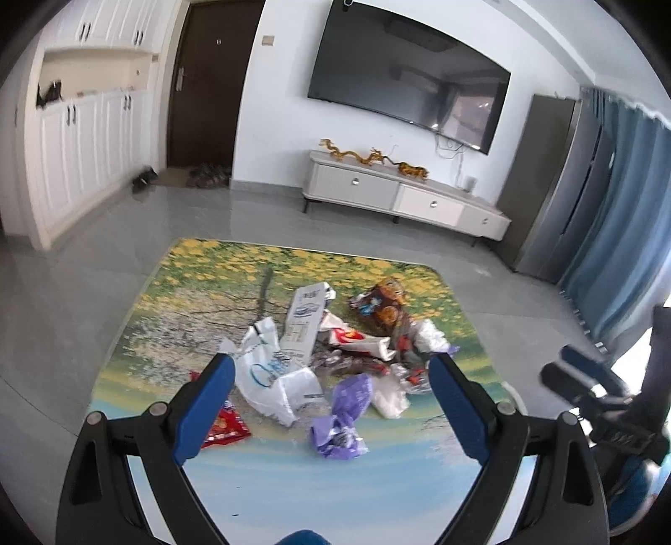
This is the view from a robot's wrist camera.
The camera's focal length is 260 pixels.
Order the spot at pixel (x=303, y=112) and the spot at pixel (x=339, y=352) by distance to the camera: which is closest?
spot at pixel (x=339, y=352)
Order the spot at pixel (x=451, y=314) and the spot at pixel (x=381, y=135) by distance to the camera: which is closest?
spot at pixel (x=451, y=314)
What is the depth value of the spot at pixel (x=378, y=167)? Give it in metres. Leave out the unit.
1.75
Report the depth value at the spot at pixel (x=335, y=141). Give it in metres. Leave out the unit.
1.74
Find the distance between the spot at pixel (x=126, y=204) and the camera. Give it in metres. Leave out the unit.
1.47
